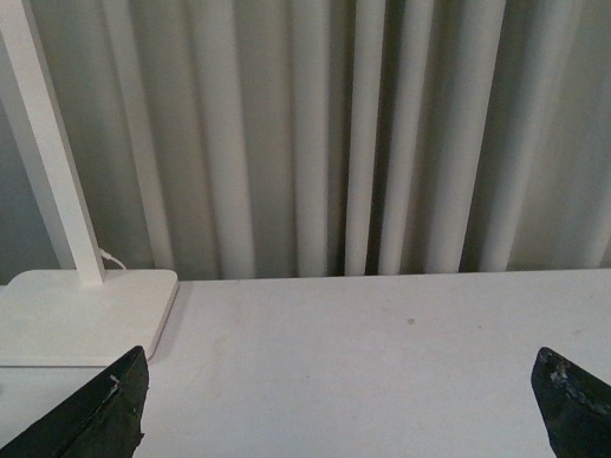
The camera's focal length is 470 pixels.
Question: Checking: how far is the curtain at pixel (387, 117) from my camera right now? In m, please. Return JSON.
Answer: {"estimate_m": 0.564}

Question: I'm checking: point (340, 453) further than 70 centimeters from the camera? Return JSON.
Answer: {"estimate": false}

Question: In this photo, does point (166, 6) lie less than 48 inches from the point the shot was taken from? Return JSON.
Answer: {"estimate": true}

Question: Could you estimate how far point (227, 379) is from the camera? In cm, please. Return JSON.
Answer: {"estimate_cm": 44.3}

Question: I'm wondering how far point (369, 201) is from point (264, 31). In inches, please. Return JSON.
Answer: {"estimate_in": 9.0}

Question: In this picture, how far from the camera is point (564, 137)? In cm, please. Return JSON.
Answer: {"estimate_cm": 58.5}

